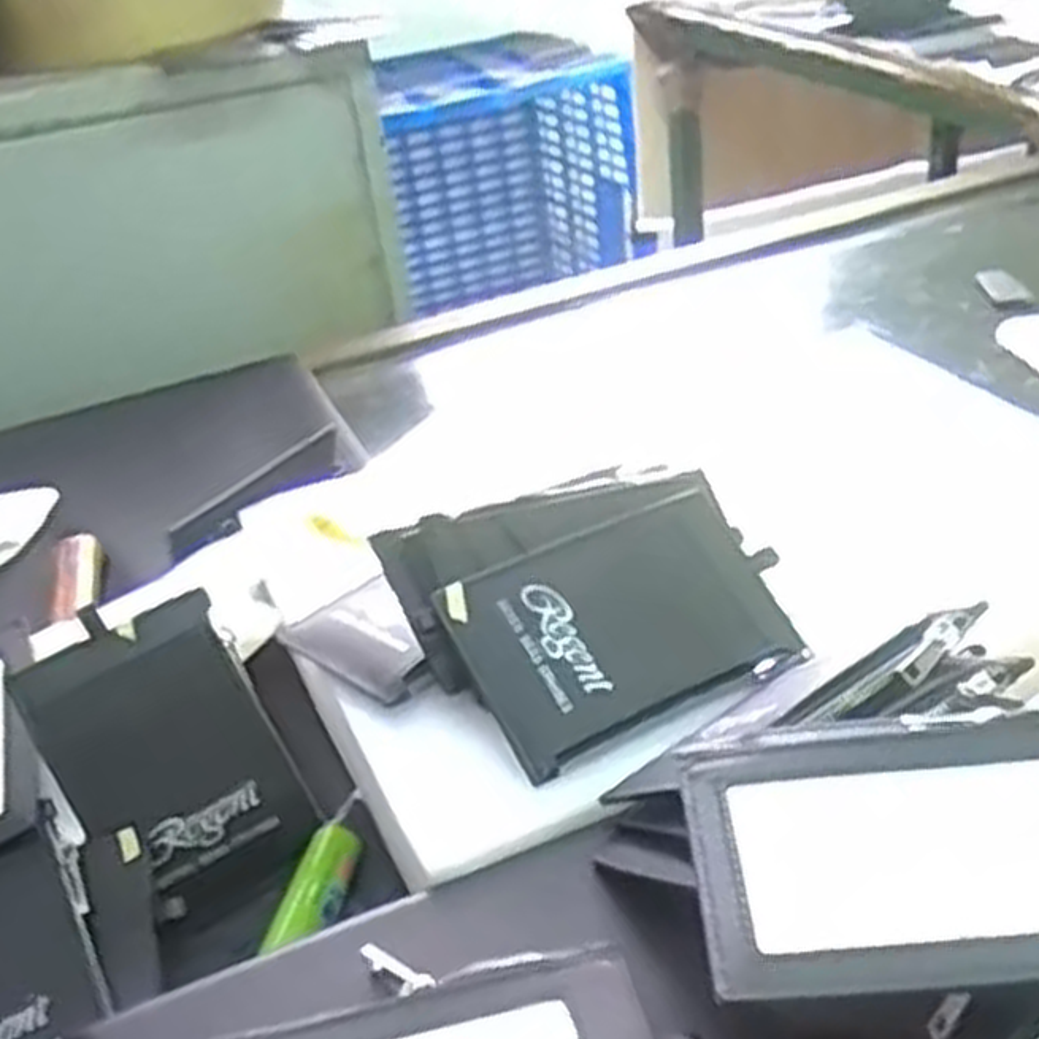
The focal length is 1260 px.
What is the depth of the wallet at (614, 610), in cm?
43.8
